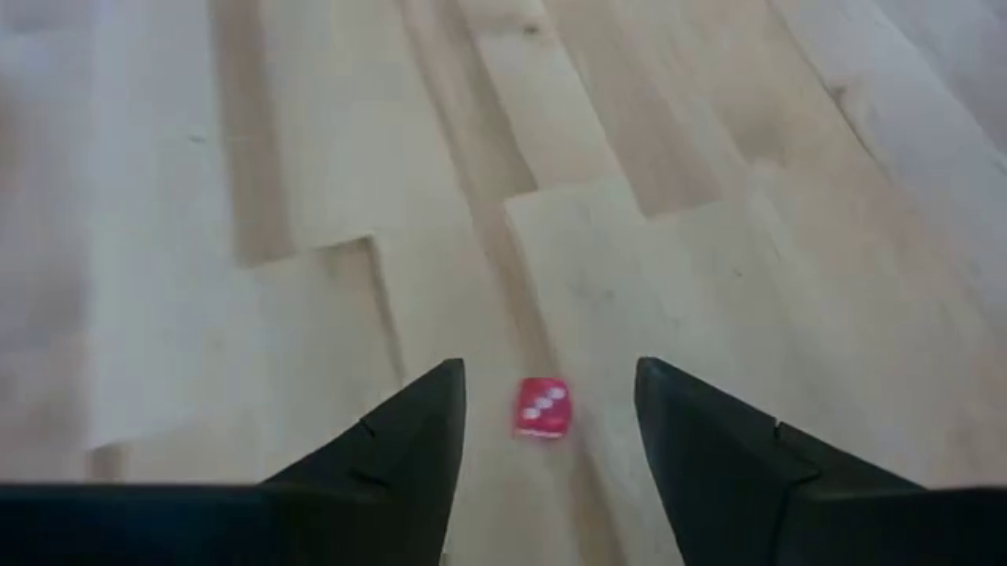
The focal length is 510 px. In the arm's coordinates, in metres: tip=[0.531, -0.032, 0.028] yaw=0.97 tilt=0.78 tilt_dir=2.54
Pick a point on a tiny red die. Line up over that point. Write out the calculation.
Tiny red die: at (540, 404)
Spot straight below the gripper: (547, 401)
Error right in the picture ≈ -0.002 m
Error up in the picture ≈ -0.001 m
Picture right, in the arm's axes = (cos(yaw), sin(yaw)) = (cos(0.97), sin(0.97)) = (0.565, 0.825)
Picture up, in the arm's axes = (-sin(yaw), cos(yaw)) = (-0.825, 0.565)
Move = error right · picture right + error up · picture up = -0.002 · (0.565, 0.825) + (-0.001) · (-0.825, 0.565) = (0.000, -0.002) m
New position = tip + move = (0.531, -0.032) + (0.000, -0.002) = (0.531, -0.034) m
Length of the move = √(0.000² + (-0.002)²) = 0.002 m
Lined up already (within 0.02 m)? 0.002 < 0.02, so yes
